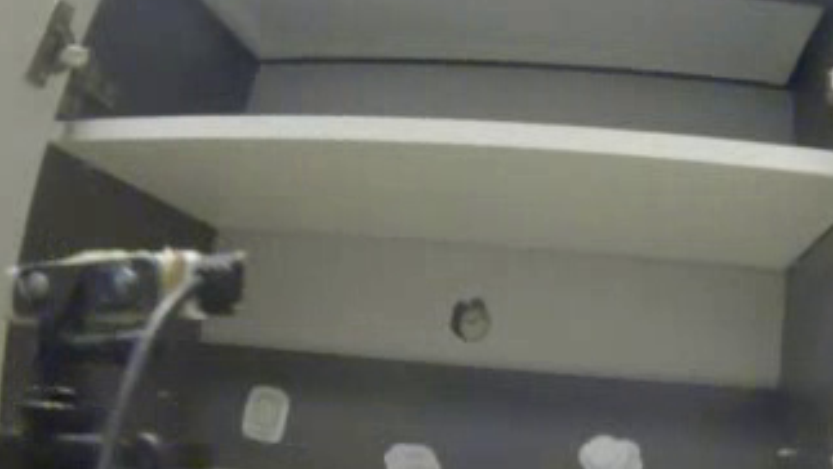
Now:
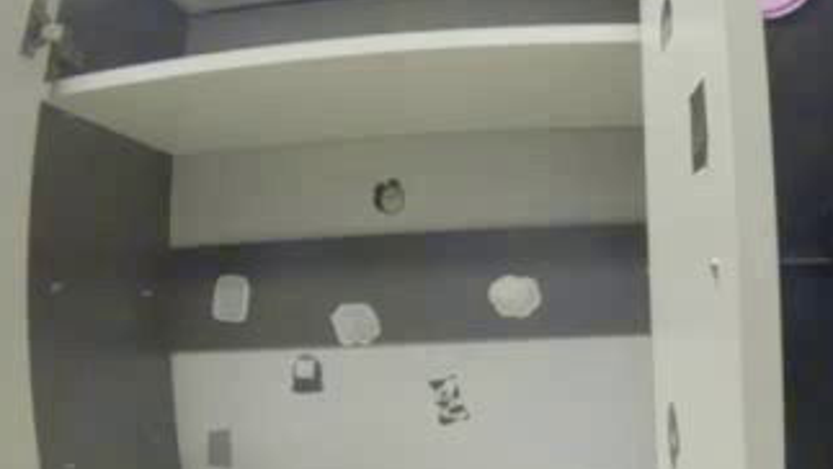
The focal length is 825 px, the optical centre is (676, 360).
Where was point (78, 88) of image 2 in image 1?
[102, 135]
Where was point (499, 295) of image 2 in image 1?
[591, 457]
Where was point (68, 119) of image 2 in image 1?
[82, 171]
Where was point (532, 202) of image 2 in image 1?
[641, 349]
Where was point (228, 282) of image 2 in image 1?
[263, 395]
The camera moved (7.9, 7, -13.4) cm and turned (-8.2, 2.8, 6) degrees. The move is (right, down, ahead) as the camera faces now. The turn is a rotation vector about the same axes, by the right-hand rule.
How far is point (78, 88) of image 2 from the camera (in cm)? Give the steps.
In image 1: (102, 135)
Lens distortion: too large to triangulate
Depth by eye ≈ 47.8 cm
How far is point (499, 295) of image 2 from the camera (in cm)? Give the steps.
In image 1: (591, 457)
Lens distortion: too large to triangulate
Depth by eye ≈ 80.9 cm
